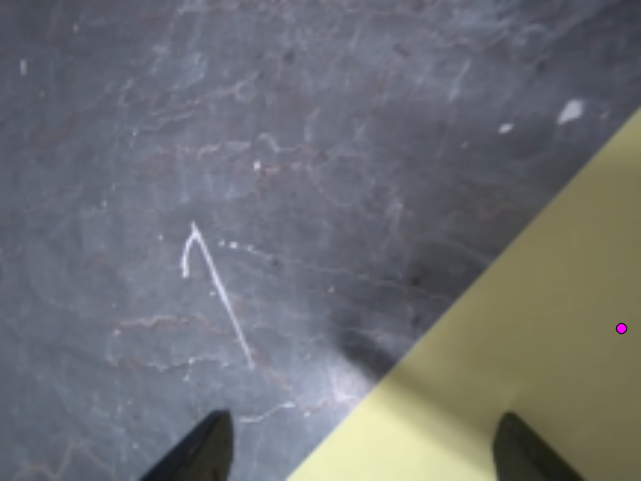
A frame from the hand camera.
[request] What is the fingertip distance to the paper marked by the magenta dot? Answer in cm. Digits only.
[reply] 7.5
